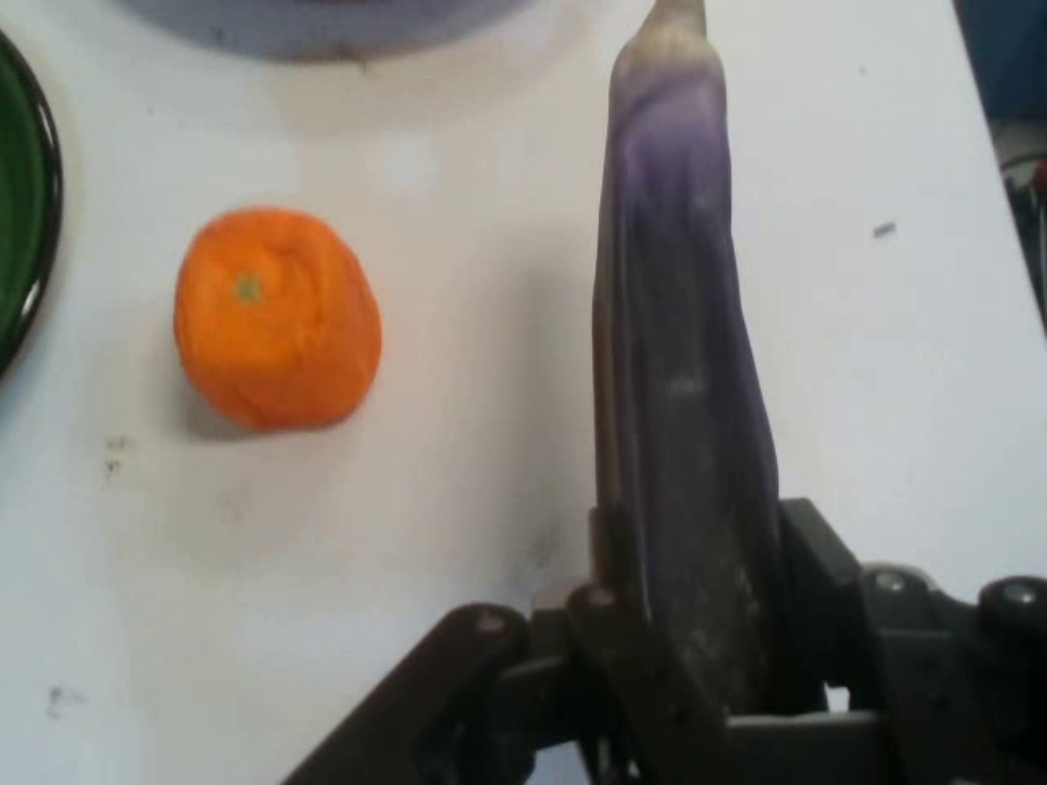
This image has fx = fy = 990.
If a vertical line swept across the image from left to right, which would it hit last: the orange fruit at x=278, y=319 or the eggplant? the eggplant
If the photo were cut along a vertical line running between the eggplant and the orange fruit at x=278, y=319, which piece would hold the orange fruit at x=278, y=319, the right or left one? left
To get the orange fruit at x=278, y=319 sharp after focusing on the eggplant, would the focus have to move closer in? no
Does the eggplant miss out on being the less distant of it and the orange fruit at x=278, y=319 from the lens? no
